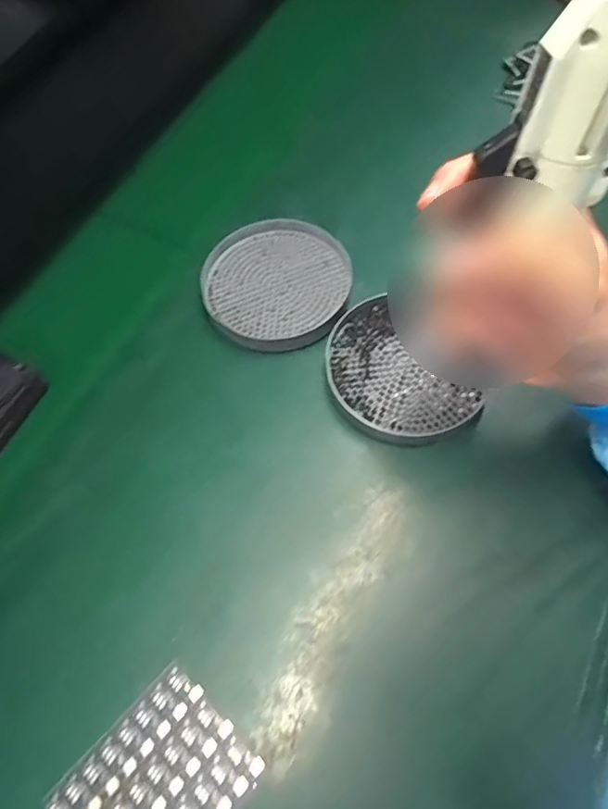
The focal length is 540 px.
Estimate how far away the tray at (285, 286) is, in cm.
43.4
